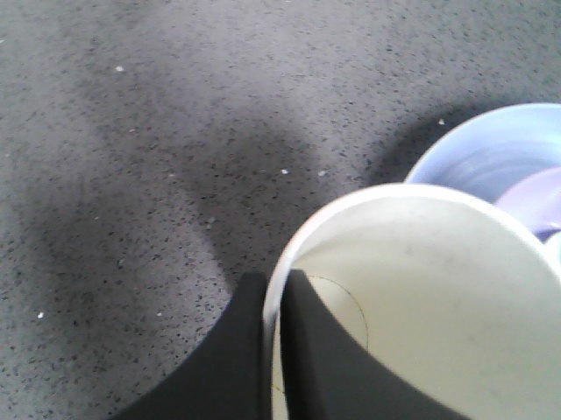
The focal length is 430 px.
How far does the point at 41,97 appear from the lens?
26.6cm

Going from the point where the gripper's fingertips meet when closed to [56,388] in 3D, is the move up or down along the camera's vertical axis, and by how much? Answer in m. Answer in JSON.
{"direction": "down", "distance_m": 0.071}

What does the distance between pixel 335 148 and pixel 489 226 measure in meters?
0.17

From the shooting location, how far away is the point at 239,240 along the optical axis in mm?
250

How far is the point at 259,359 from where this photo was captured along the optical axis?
8.2 centimetres

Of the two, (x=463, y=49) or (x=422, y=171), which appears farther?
(x=463, y=49)

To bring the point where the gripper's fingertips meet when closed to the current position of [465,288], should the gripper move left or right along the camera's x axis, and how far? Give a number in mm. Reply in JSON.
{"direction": "right", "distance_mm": 55}

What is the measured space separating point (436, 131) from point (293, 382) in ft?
0.75

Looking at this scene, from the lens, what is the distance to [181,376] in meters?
0.07

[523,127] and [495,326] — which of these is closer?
[495,326]

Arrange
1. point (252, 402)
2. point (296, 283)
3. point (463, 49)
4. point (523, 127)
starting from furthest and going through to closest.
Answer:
point (463, 49)
point (523, 127)
point (296, 283)
point (252, 402)

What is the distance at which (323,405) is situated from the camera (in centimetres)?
6.1

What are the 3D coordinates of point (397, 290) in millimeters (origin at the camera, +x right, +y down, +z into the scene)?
(43, 36, 153)

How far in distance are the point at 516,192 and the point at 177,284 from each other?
0.590 feet

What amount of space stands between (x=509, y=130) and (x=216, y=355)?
24.4 centimetres

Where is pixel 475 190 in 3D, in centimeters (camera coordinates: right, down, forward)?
(11.9, 0.1, 25.8)

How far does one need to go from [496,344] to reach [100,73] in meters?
0.26

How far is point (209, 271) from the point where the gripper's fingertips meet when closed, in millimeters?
129

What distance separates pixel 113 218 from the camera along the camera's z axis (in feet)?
0.81

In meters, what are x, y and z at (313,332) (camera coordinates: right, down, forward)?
(0.008, 0.028, 0.085)

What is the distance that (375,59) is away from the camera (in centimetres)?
29.3

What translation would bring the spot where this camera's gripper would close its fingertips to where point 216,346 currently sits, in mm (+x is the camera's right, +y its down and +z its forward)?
(-11, -1, -41)

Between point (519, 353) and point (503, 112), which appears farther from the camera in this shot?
point (503, 112)

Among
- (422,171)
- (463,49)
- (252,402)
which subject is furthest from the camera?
(463,49)

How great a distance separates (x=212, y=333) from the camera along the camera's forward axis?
0.09m

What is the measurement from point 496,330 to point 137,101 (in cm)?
22.9

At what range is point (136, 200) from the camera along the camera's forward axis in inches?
9.93
